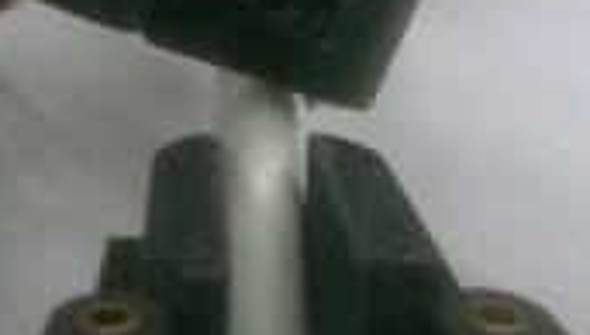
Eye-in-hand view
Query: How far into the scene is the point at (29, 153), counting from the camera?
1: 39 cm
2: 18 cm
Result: 2
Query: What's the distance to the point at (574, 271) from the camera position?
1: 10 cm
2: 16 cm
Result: 2
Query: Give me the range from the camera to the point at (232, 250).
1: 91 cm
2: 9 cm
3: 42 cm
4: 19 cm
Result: 2
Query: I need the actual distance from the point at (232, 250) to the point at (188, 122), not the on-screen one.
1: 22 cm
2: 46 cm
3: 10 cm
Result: 3
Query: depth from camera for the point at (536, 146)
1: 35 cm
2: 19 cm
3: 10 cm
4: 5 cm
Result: 2
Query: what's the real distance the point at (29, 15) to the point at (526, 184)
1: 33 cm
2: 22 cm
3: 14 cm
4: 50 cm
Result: 3
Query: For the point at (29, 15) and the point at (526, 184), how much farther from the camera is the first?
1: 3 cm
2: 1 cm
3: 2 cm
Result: 1
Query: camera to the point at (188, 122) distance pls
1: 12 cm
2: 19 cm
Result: 2
